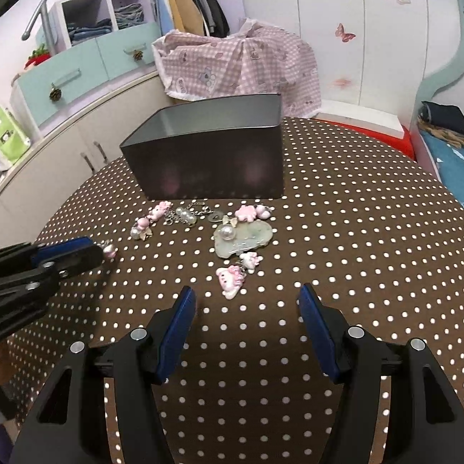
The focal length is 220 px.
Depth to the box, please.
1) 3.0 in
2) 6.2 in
2
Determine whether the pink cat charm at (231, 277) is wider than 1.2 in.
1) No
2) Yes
1
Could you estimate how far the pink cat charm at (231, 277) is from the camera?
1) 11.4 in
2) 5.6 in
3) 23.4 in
2
